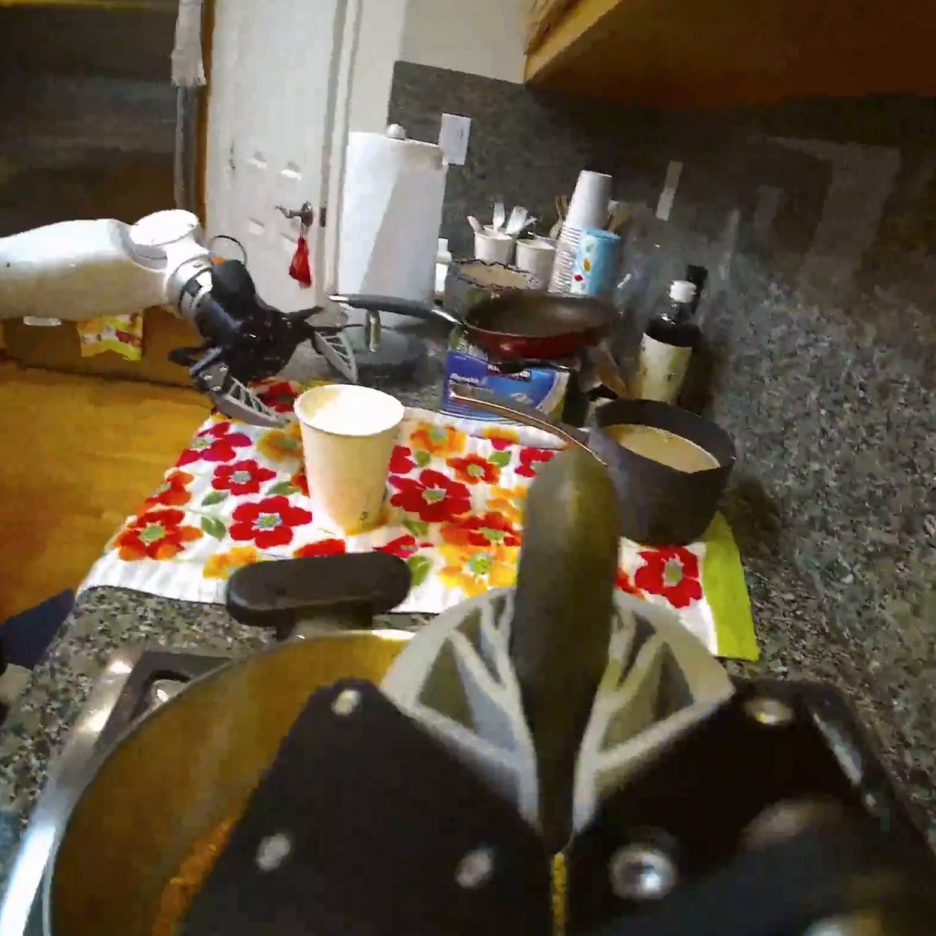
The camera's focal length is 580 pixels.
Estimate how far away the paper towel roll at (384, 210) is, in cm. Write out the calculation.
True span ≈ 15.0 cm
Edges: (343, 206), (440, 216)
Span in pixels = √((440 − 343)² + (216 − 206)²) = 98 px
Distance = focal length × true span ÷ span in pixels = 580 × 15.0 ÷ 98 = 88.8 cm
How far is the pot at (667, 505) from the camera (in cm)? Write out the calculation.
True span ≈ 27.5 cm
Edges: (460, 384), (719, 502)
Span in pixels = √((719 − 460)² + (502 − 384)²) = 285 px
Distance = focal length × true span ÷ span in pixels = 580 × 27.5 ÷ 285 = 56.0 cm
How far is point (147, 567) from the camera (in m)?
0.406
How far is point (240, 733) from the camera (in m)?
0.223
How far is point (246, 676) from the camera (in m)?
0.222
